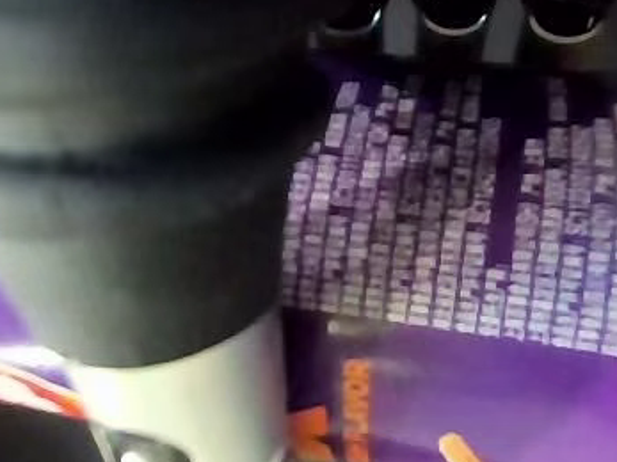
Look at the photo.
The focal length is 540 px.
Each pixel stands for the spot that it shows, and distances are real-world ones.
Between point (223, 77) and point (413, 215), what's the distance?
40 mm
Q: distance between point (141, 93) and point (463, 304)?
52 mm
Order point (413, 215) and point (141, 93) by distance to the camera: which is closest?
point (141, 93)
Quick one: depth of point (162, 22)?
42 mm
Which is nearer in depth, point (463, 304) or point (223, 77)?
point (223, 77)
